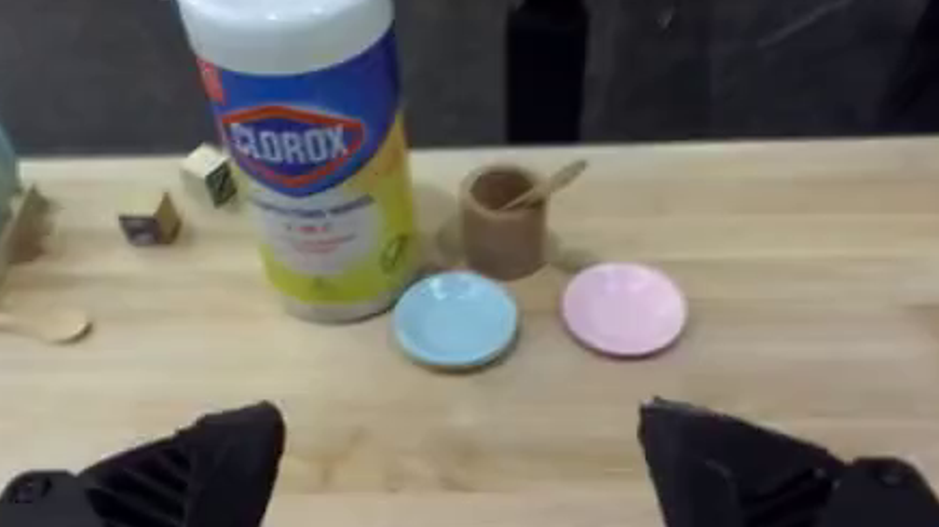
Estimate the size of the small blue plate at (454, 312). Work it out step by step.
True size: about 7.9 cm
Opposite edges: (393, 320), (516, 320)
Size in the image = 516 - 393 = 123 px
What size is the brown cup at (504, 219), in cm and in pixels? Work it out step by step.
True size: about 7.7 cm
Opposite edges: (504, 165), (504, 279)
Size in the image = 279 - 165 = 114 px
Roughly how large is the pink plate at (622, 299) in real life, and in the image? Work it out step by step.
True size: about 7.9 cm
Opposite edges: (562, 309), (685, 309)
Size in the image = 685 - 562 = 123 px
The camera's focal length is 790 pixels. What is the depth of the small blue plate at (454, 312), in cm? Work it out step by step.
Depth = focal length * true size / size in the image = 790 * 7.9 / 123 = 50.7 cm
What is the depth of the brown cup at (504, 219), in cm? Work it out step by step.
Depth = focal length * true size / size in the image = 790 * 7.7 / 114 = 53.4 cm
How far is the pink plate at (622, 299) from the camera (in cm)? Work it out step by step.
Depth = focal length * true size / size in the image = 790 * 7.9 / 123 = 50.7 cm
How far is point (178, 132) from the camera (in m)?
2.202
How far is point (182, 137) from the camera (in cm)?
219.4
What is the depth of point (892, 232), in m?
0.567
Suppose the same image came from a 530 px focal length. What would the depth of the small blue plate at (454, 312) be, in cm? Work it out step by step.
Depth = focal length * true size / size in the image = 530 * 7.9 / 123 = 34.0 cm
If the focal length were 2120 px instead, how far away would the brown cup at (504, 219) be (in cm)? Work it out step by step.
Depth = focal length * true size / size in the image = 2120 * 7.7 / 114 = 143.2 cm
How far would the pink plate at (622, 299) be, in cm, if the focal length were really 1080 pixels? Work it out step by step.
Depth = focal length * true size / size in the image = 1080 * 7.9 / 123 = 69.4 cm
